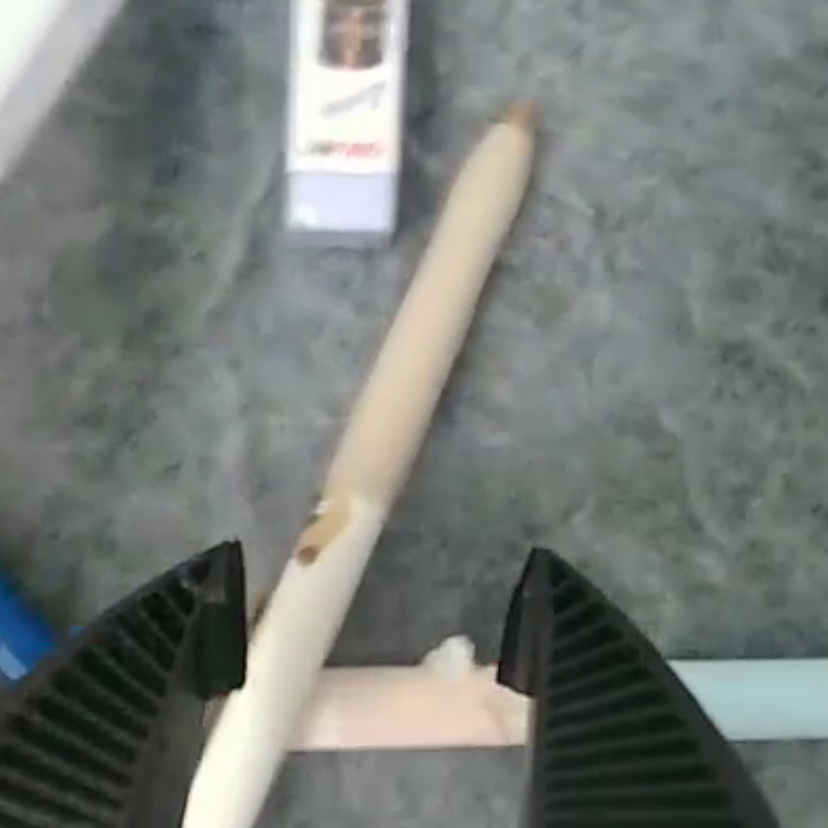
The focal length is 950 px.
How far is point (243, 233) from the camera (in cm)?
17.4
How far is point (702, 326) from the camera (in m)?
0.174
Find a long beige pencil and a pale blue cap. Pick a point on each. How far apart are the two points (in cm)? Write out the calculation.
Long beige pencil: at (429, 328), depth: about 16.4 cm
Pale blue cap: at (750, 698), depth: about 16.2 cm
Difference in the image plane: about 8.3 cm
Depth difference = 16.4 - 16.2 = 0.2 cm
Straight-line distance = sqrt(difference in the image plane^2 + depth difference^2) = sqrt(8.3^2 + 0.2^2) = 8.3 cm
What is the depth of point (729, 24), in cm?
17.6
